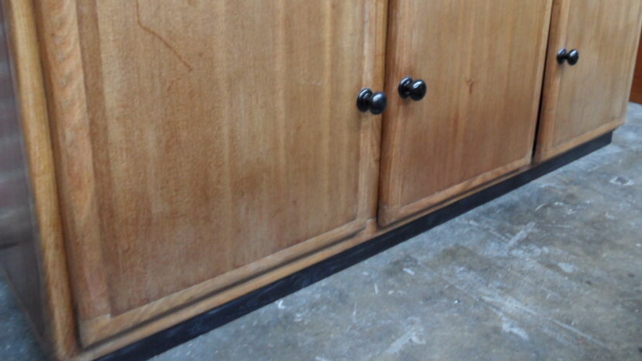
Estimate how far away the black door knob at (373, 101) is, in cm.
99.0
